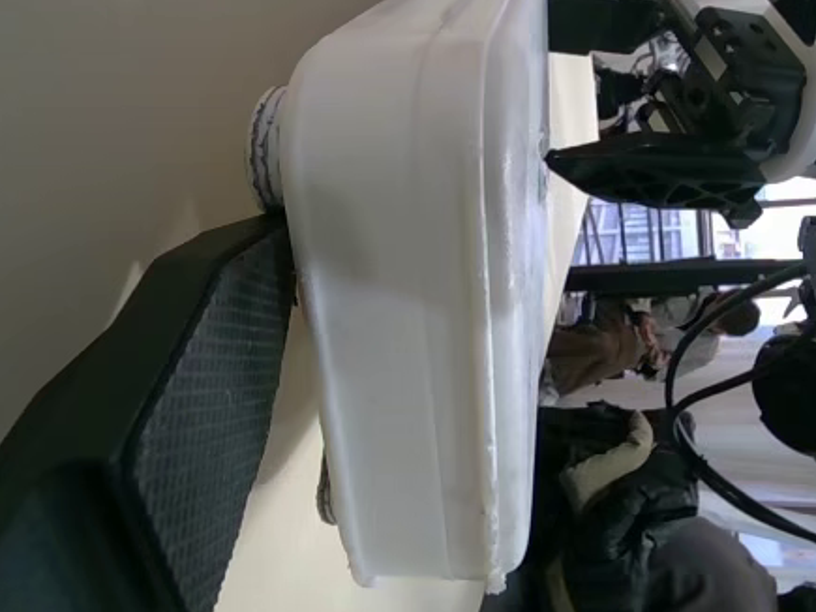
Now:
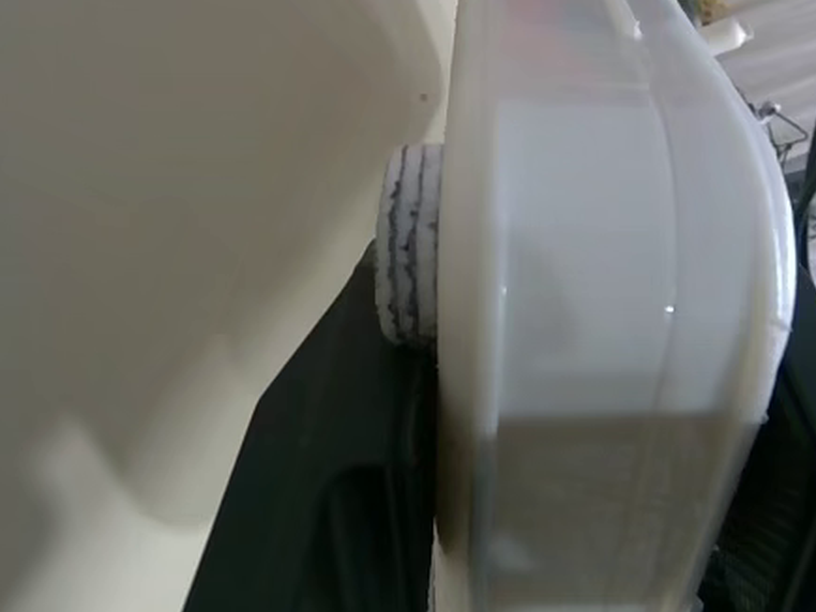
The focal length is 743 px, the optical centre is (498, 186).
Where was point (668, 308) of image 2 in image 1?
moved
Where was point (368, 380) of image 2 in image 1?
on the gripper
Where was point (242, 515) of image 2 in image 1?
on the gripper
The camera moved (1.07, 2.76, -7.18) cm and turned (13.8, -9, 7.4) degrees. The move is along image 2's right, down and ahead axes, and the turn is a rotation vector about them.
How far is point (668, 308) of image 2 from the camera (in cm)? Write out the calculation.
In image 1: it moved, so can't triangulate
Estimated depth: about 5.7 cm
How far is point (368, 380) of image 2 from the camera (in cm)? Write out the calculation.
In image 1: it moves with the camera, so can't triangulate
Estimated depth: about 6.4 cm
